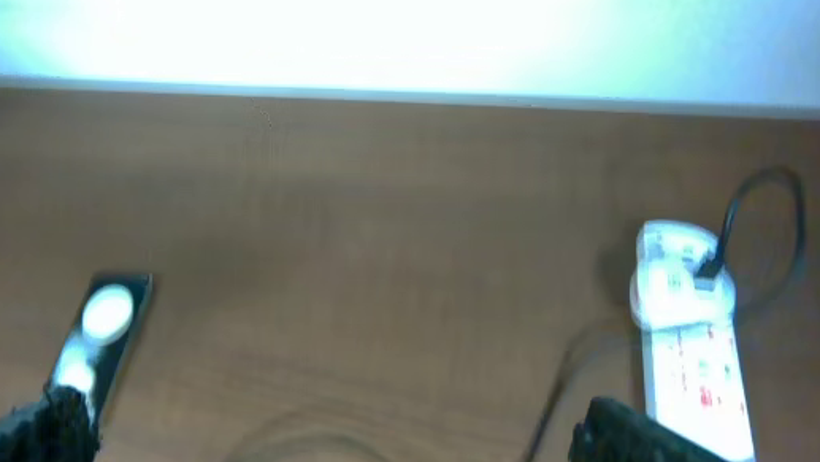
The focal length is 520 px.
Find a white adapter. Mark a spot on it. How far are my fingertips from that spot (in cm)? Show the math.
Where the fingertips would meet: at (338, 418), depth ≈ 9.5 cm
White adapter: at (681, 304), depth ≈ 40.5 cm
Ahead = object depth - fingertip depth = 40.5 - 9.5 = 31.0 cm
Right of the fingertips ≈ 27.1 cm
Down from the fingertips ≈ 2.5 cm
Straight-line distance = √(ahead² + right² + down²) = √(31.0² + 27.1² + 2.5²) = 41.3 cm
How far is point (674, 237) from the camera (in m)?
0.472
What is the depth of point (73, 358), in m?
0.513
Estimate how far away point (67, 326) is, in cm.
54.1
